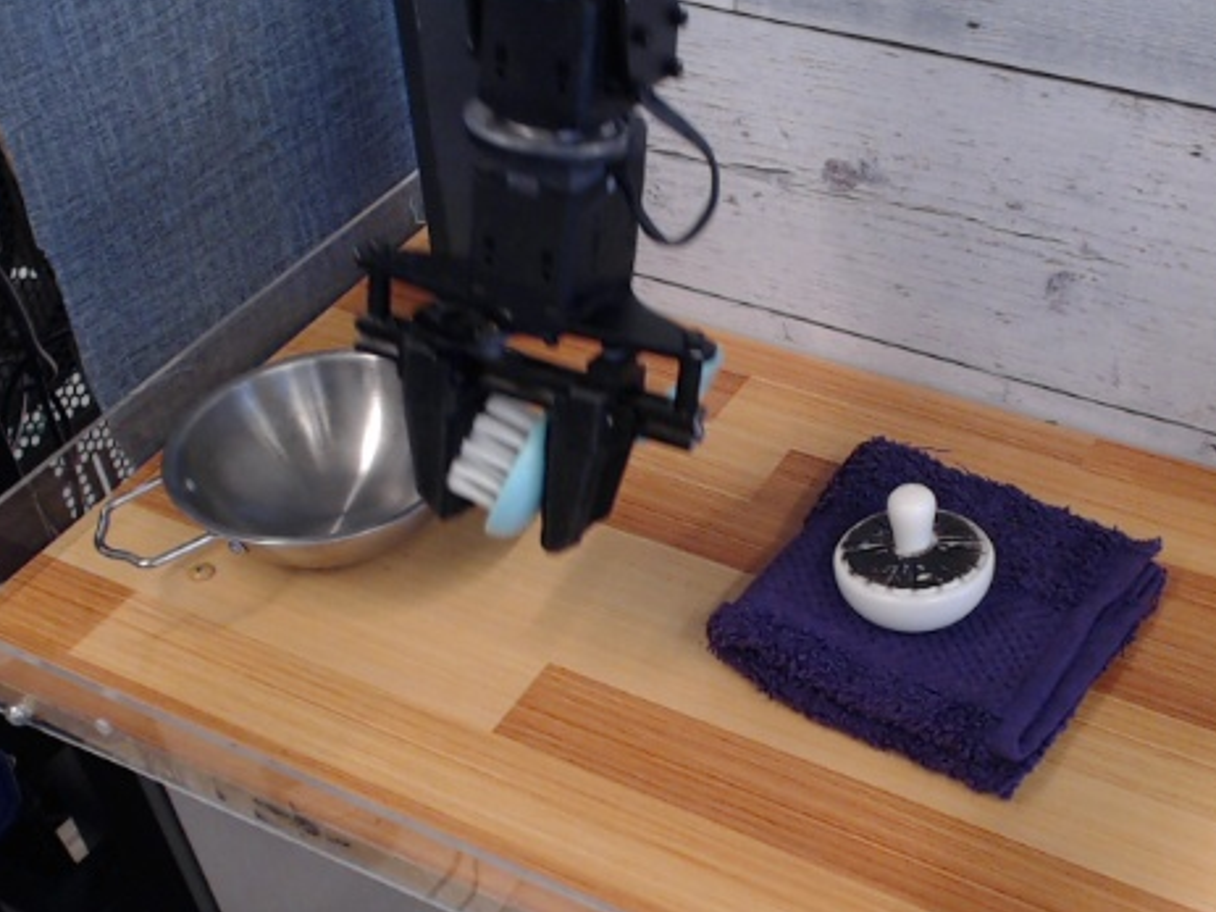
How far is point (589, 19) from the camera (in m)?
0.370
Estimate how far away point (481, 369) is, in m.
0.428
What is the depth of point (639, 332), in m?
0.406
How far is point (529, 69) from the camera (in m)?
0.379
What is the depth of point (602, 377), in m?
0.414
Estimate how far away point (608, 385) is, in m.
0.411
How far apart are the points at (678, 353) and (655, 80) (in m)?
0.067
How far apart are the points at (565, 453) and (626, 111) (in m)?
0.088
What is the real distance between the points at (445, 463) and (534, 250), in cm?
7.0
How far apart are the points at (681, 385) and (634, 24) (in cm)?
8.8
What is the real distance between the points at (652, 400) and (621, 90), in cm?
7.7
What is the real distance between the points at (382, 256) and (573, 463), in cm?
7.6
